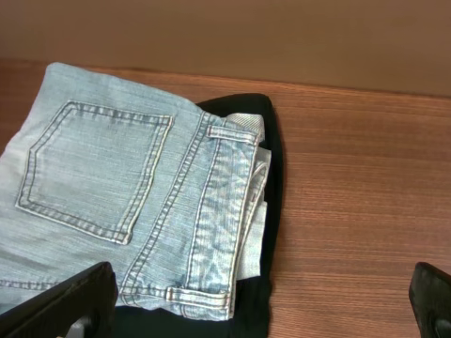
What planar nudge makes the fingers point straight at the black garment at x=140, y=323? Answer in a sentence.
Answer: Correction is 11.2 centimetres left and 17.2 centimetres down.
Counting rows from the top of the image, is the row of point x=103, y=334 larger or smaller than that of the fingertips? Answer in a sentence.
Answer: The row number is larger for point x=103, y=334.
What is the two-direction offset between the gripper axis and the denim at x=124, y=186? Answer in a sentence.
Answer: You'd move 13.0 centimetres left and 6.6 centimetres down.
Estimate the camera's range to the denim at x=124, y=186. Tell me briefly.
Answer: Close to 28.2 centimetres.
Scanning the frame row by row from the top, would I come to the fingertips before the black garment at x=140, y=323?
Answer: Yes.
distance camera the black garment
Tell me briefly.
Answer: About 27.3 centimetres from the camera.
